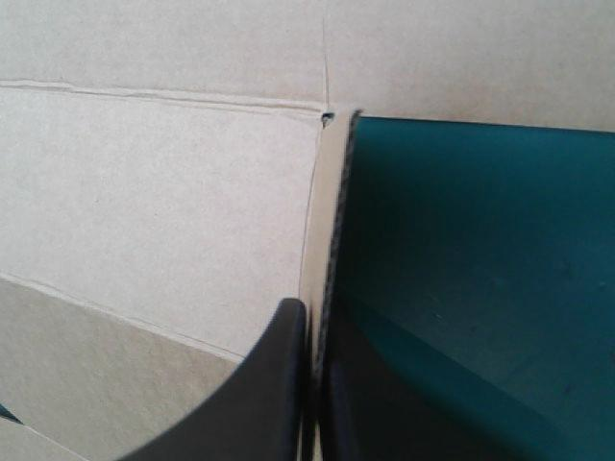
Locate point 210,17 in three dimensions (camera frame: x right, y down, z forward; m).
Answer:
(-0.037, -0.074, 0.185)

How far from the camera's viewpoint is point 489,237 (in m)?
0.156

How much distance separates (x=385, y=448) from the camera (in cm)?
6.2

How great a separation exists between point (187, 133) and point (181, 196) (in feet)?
0.106

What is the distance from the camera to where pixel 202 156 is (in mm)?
212

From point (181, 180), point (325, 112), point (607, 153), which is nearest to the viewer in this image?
point (607, 153)

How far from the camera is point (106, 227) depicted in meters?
0.262

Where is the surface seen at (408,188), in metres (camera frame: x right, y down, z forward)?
(0.035, -0.007, 0.164)

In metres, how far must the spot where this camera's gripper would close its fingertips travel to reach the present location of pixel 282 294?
0.090

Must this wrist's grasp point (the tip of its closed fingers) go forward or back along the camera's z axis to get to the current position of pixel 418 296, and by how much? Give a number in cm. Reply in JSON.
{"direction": "forward", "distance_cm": 5.1}

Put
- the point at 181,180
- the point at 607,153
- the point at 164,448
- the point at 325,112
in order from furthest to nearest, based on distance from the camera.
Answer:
the point at 181,180 > the point at 325,112 > the point at 607,153 > the point at 164,448

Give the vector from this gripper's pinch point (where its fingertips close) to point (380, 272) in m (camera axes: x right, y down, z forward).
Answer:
(0.026, -0.008, 0.056)

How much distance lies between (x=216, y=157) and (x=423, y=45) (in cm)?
10.0

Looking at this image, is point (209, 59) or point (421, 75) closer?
point (421, 75)

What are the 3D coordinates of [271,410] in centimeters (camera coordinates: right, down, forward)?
(-0.5, 3.1, 7.2)

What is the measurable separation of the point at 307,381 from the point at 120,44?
0.178 metres

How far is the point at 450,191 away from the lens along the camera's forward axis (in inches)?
6.19

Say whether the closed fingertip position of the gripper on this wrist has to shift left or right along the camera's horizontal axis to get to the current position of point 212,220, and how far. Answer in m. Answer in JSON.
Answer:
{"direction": "left", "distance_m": 0.045}

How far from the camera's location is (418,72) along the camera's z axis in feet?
0.498

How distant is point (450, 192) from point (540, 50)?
4.9 centimetres

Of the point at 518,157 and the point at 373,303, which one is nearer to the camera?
the point at 518,157

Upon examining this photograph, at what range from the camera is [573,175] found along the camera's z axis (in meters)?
0.138

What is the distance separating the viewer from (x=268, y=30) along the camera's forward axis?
174 mm

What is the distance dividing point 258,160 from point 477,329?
105mm

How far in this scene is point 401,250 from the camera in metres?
0.171

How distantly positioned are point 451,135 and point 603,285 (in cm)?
6.3

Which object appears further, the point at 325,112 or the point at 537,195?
the point at 325,112
